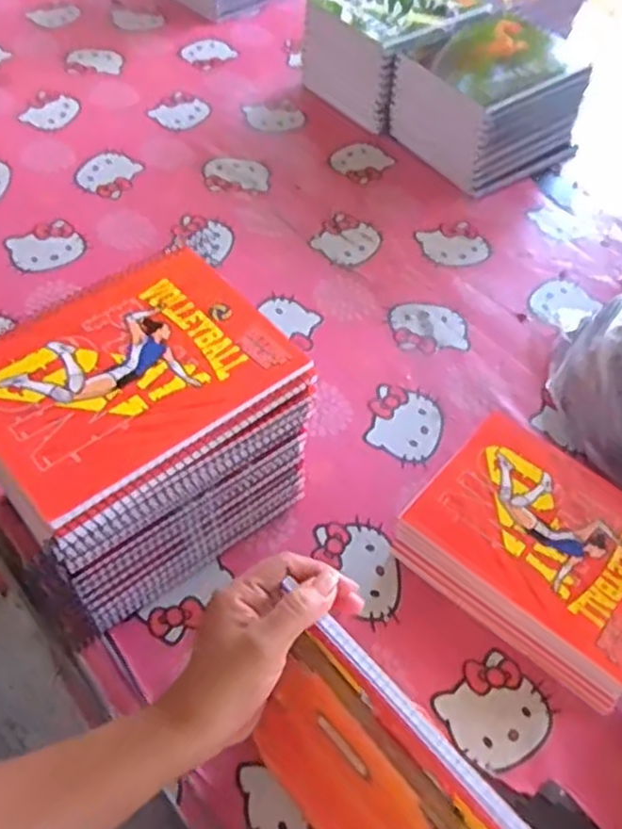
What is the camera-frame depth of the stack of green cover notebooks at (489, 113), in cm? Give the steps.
Edges: (390, 96), (584, 96)
True span across the line of sight ≈ 24.5 cm
Span in pixels = 584 - 390 = 194 px
Focal length ≈ 730 px
Depth = focal length × true span / span in pixels = 730 × 24.5 / 194 = 92.2 cm
